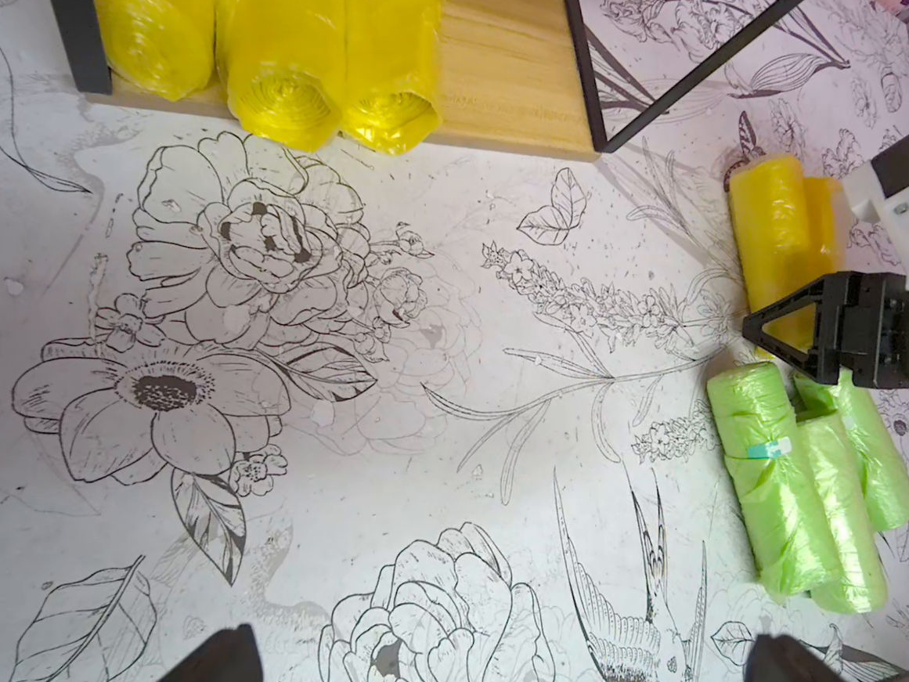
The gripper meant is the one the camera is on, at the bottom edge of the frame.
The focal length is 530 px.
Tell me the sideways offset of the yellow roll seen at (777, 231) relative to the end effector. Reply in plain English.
The left-right offset of the yellow roll seen at (777, 231) with respect to the end effector is 206 mm right.
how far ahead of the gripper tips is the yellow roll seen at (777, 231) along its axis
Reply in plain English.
The approach depth from the fingertips to the yellow roll seen at (777, 231) is about 340 mm.
